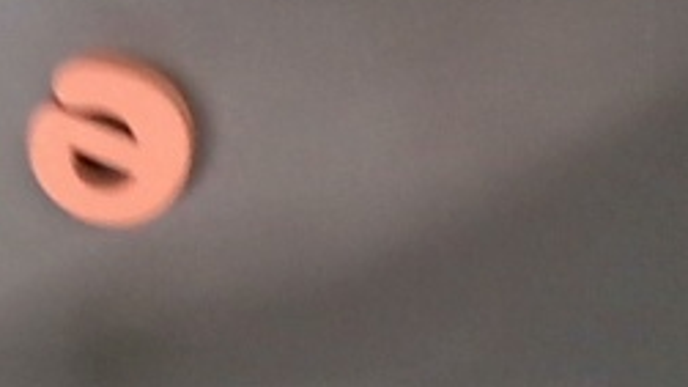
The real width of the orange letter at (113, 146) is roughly 0.026 m.
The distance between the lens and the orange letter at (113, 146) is 0.167 m.
